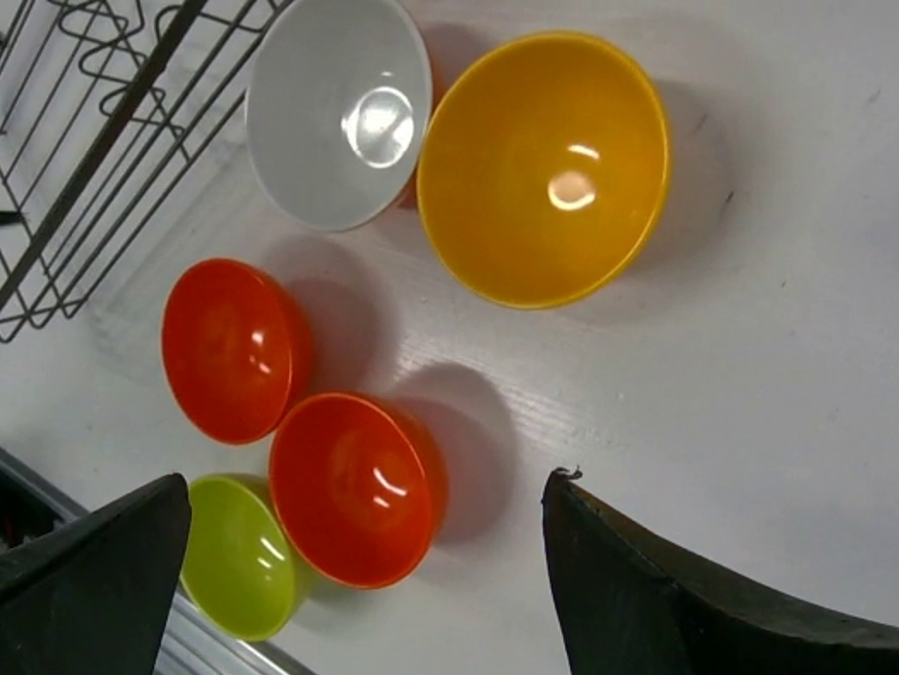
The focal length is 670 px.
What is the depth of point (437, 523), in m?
0.347
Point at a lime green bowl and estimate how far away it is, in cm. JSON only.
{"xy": [242, 574], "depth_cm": 46.7}
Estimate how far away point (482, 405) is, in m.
0.377
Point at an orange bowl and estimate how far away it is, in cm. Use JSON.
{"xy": [233, 338], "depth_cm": 44.2}
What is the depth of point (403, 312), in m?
0.395
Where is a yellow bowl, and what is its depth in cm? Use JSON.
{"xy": [547, 153], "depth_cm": 31.2}
